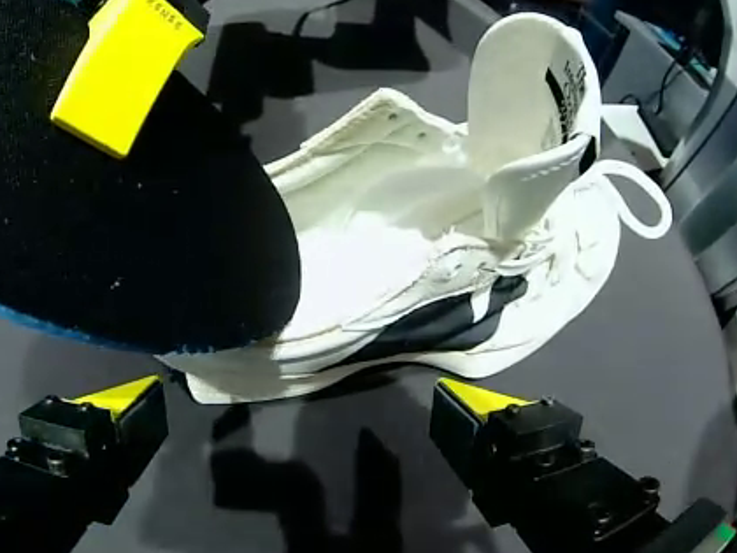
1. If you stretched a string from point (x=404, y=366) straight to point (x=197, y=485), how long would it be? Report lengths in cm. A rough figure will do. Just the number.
13
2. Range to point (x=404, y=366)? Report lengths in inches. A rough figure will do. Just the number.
8
